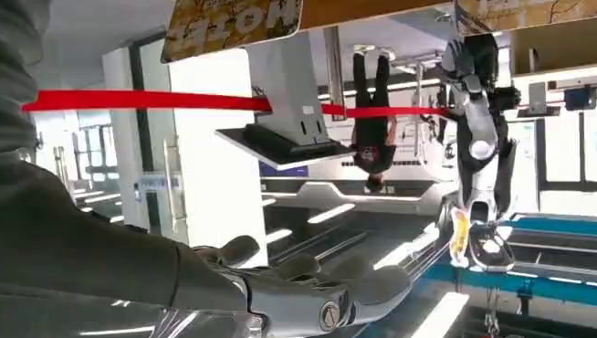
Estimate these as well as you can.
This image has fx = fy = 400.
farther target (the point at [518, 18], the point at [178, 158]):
the point at [178, 158]
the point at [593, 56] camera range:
2022 millimetres
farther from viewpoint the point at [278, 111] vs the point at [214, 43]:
the point at [278, 111]
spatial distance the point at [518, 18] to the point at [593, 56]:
2449 millimetres
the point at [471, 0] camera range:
140 millimetres
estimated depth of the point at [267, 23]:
132 millimetres
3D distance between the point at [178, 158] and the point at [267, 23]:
3305 millimetres
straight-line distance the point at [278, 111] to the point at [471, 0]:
1265 millimetres
